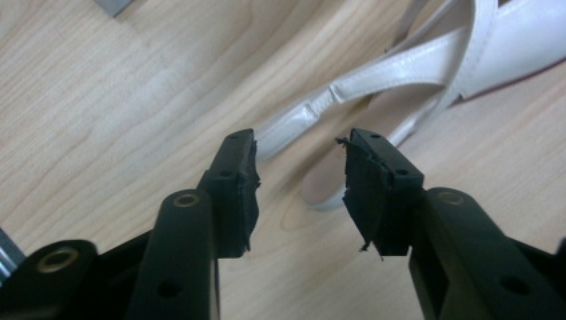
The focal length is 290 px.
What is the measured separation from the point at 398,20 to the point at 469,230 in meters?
0.17

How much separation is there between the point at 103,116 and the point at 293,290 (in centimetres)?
17.4

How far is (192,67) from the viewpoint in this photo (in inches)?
7.47

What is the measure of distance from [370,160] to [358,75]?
0.05 metres

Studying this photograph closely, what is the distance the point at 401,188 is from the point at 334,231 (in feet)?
0.41

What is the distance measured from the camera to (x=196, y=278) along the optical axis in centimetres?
5.4

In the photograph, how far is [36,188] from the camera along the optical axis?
196mm

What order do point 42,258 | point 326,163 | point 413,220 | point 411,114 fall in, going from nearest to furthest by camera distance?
point 42,258 → point 413,220 → point 411,114 → point 326,163

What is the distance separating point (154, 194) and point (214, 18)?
4.85 inches

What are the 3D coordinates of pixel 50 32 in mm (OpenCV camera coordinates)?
(-153, -84, 188)

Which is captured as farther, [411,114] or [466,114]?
[466,114]

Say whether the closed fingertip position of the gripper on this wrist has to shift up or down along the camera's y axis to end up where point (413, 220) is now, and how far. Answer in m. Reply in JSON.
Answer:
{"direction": "down", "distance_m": 0.022}

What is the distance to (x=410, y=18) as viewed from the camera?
18.7 centimetres

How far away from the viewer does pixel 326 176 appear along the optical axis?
0.18m

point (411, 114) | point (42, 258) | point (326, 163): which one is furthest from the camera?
point (326, 163)

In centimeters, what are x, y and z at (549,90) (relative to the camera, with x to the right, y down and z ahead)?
(17.5, -4.6, 19.0)

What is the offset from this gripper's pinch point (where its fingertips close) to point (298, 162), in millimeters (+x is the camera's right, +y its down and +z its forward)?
(5, 6, 86)

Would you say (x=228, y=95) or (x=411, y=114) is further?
(x=228, y=95)

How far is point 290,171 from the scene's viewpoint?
19.4 cm

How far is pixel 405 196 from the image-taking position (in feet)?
0.26

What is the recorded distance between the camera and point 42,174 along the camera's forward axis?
0.639 ft

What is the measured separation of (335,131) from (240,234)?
0.404 ft

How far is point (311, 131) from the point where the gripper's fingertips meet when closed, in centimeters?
8.7

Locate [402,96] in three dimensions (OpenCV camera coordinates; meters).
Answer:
(0.065, -0.035, 0.158)

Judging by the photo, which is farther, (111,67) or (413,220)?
(111,67)

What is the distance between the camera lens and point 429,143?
0.19 metres

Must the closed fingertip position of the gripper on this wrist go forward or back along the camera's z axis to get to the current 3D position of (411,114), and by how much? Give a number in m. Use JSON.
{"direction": "forward", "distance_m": 0.024}
